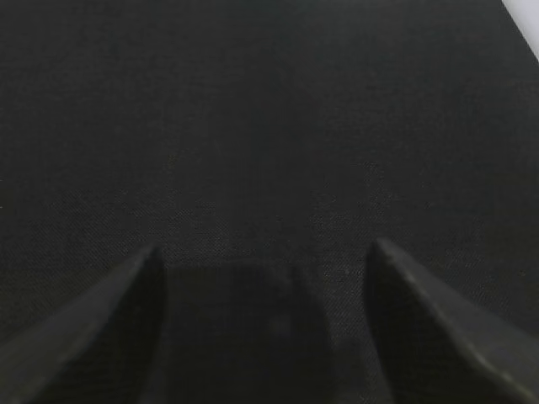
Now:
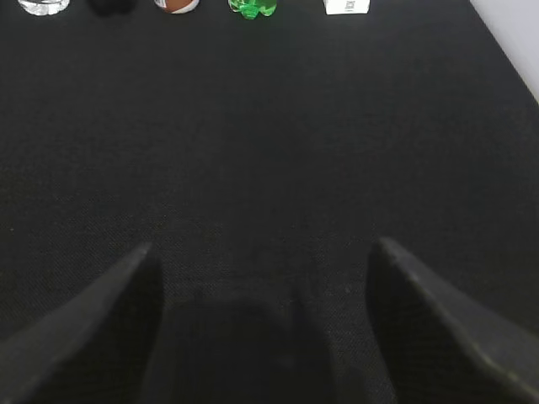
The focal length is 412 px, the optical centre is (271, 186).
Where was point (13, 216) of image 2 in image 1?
[1, 193]
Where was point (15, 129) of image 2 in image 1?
[0, 99]
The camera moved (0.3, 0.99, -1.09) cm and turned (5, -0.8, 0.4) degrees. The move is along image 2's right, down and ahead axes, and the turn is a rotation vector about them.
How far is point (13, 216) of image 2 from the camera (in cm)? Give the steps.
Match in image 1: (1, 193)
Lens distortion: small
Corrected for the turn = (1, 193) rotated by (-5, 0.8, -0.4) degrees = (8, 231)
Parallax in y = 231 - 216 = 15 px
Pixels from centre = 231 - 186 = 45 px
Depth = (focal length × move down - pixels from centre × move ahead) / parallax = (412 × 0.99 - 45 × (-1.09)) / 15 = (407.88 - (-49.05)) / 15 = 456.93 / 15 = 30.5 cm
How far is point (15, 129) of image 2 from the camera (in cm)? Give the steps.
Match in image 1: (0, 99)
Lens distortion: small
Corrected for the turn = (0, 99) rotated by (-5, 0.8, -0.4) degrees = (11, 138)
Parallax in y = 138 - 129 = 9 px, too small to triangulate
Depth ≈ 37.1 cm
